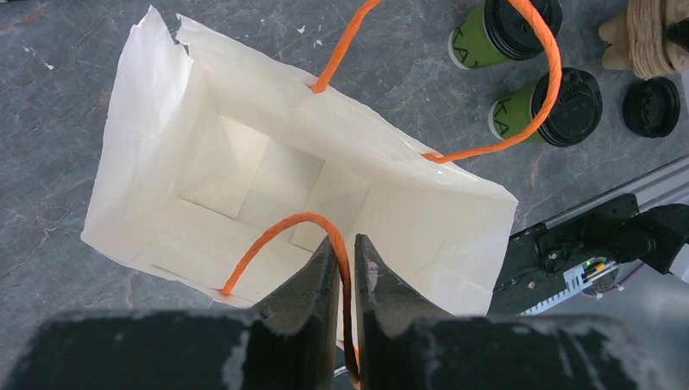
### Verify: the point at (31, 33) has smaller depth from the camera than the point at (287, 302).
No

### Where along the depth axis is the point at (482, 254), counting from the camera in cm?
Approximately 23.2 centimetres

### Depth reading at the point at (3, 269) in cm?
Approximately 38.5 centimetres

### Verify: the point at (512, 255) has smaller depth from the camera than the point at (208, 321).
No

